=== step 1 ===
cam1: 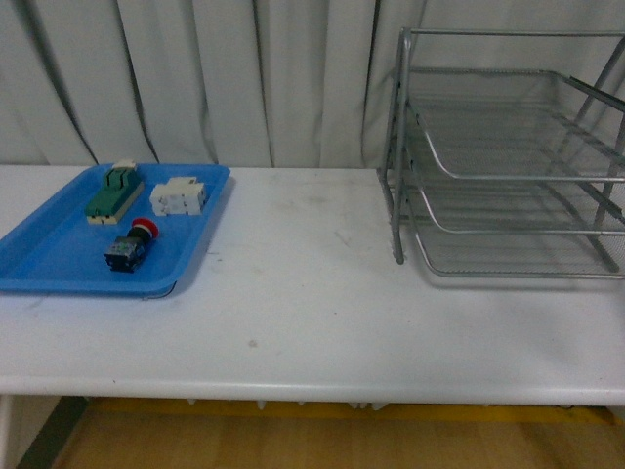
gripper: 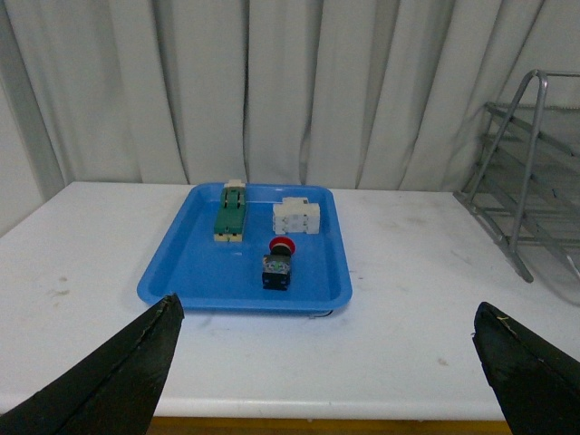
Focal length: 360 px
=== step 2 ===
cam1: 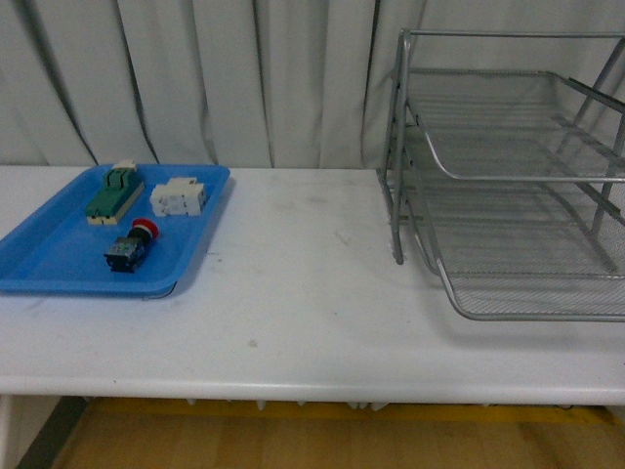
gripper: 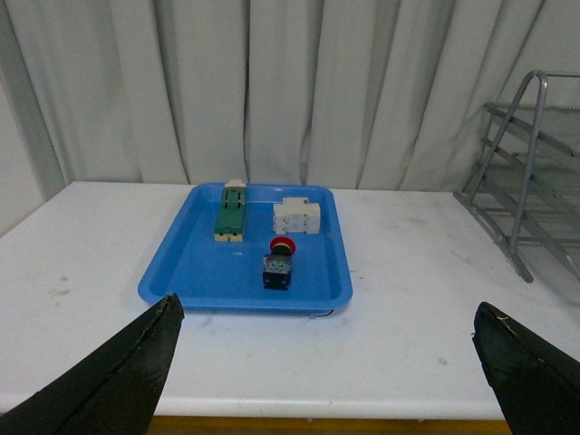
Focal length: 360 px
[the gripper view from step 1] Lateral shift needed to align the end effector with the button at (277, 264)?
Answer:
2.4 centimetres left
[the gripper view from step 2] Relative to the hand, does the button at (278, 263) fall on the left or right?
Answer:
left
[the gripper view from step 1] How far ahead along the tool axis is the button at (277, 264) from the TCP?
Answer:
30.7 centimetres
